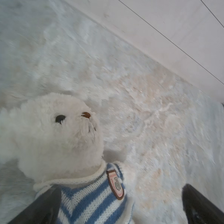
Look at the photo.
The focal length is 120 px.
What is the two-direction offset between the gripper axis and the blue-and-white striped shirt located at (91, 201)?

left 3 cm, down 6 cm

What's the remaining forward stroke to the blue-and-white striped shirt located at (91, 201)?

approx. 3 cm

